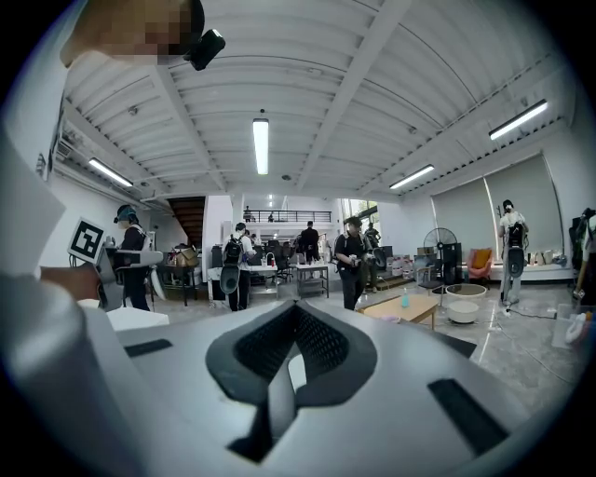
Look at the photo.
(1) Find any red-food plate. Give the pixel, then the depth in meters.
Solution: The camera can't see the red-food plate from here.
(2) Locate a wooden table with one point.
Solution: [414, 310]
